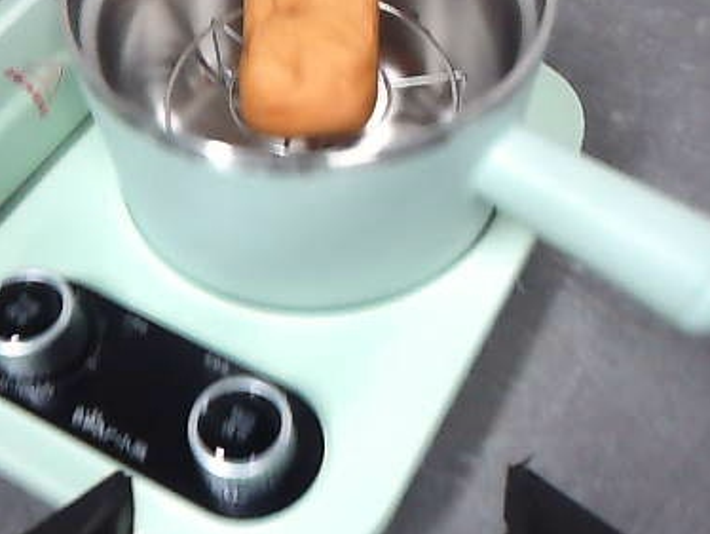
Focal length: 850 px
Relative to the camera, the point at column 181, row 487 sits at a depth of 27.0cm.
Relative to the camera, the orange-brown potato at column 304, row 23 sits at a depth of 27.2cm.
Relative to the camera, the point at column 629, row 126 sits at a depth of 43.8cm.
Relative to the camera, the point at column 483, row 519 sits at a depth of 32.6cm.
Relative to the camera, the point at column 697, row 403 sits at a depth of 35.5cm.
Relative to the camera, the point at column 572, row 27 sits at a depth of 47.7cm.
